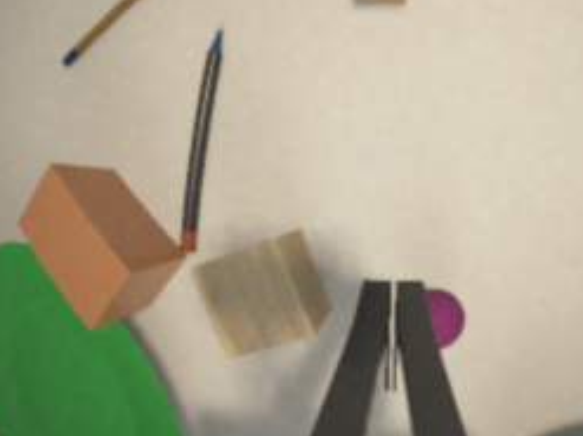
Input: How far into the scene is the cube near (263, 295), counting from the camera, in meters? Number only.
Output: 0.166
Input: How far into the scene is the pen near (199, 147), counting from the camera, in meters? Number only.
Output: 0.205
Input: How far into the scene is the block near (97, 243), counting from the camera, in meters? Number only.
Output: 0.174
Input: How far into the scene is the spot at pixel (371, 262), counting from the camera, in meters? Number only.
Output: 0.194
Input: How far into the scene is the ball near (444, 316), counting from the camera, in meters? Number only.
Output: 0.162
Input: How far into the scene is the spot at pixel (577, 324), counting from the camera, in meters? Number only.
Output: 0.170
